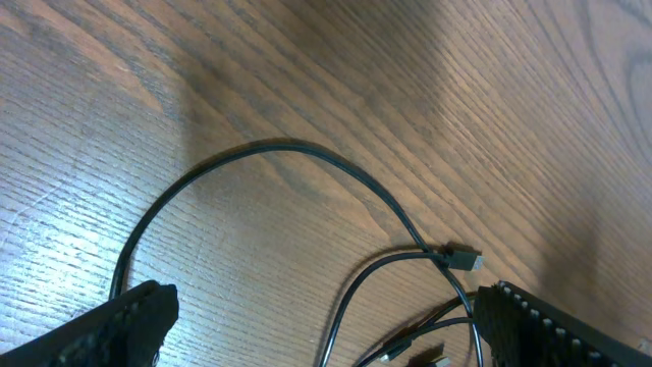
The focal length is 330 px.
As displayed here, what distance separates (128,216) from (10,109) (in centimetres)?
6.7

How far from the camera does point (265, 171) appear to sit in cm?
19.2

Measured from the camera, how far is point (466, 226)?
0.26 meters

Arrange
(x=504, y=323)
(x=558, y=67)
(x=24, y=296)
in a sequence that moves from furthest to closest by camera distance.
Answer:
(x=558, y=67) → (x=24, y=296) → (x=504, y=323)

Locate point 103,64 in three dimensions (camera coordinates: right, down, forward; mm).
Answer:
(-107, -56, 155)

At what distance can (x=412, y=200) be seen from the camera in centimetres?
23.2

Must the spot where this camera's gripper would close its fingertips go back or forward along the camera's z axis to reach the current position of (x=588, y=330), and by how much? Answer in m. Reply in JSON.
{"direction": "back", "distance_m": 0.030}

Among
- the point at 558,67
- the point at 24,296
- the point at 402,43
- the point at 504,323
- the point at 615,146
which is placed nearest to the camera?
the point at 504,323

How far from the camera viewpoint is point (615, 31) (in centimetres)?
27.7

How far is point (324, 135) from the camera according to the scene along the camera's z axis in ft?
0.66

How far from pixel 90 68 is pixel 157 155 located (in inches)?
1.92

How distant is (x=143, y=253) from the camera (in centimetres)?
17.6

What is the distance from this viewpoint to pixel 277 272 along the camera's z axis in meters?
0.21

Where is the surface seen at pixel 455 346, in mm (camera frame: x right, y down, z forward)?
(107, 136, 276)

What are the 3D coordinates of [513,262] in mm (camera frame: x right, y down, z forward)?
(159, 67, 282)

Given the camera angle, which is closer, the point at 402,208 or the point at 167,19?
the point at 167,19

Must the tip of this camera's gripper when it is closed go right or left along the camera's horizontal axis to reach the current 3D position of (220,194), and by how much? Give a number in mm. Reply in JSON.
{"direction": "left", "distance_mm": 60}

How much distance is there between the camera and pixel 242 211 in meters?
0.19

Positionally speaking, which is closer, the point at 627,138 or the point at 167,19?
the point at 167,19

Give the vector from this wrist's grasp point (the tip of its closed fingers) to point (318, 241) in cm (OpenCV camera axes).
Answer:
(-0.6, 0.3, 11.7)

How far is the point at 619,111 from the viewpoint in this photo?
29.8cm

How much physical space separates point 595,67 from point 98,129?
364 mm

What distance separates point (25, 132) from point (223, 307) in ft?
0.43

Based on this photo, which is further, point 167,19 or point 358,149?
point 358,149

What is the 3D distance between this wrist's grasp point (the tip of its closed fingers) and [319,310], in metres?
0.14

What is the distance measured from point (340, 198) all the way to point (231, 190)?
6.7 cm

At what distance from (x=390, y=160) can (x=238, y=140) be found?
0.10 m
